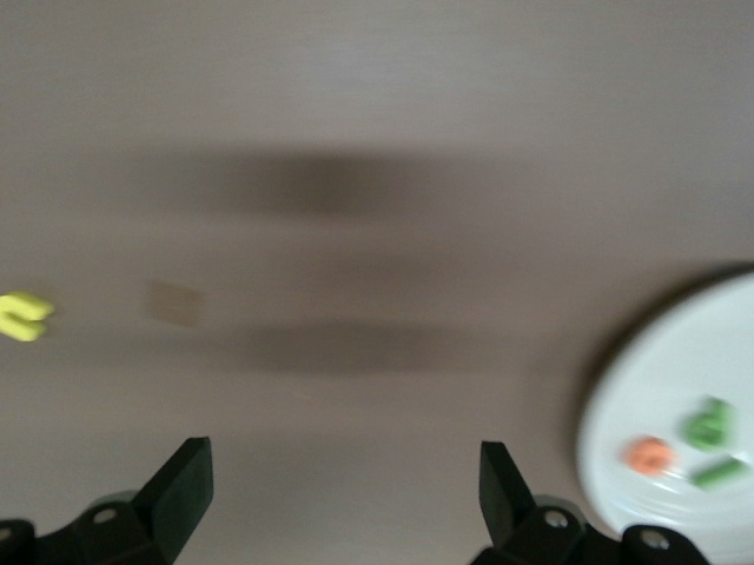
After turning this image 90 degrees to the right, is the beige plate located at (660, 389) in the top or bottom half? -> bottom
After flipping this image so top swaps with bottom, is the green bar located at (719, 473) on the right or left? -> right
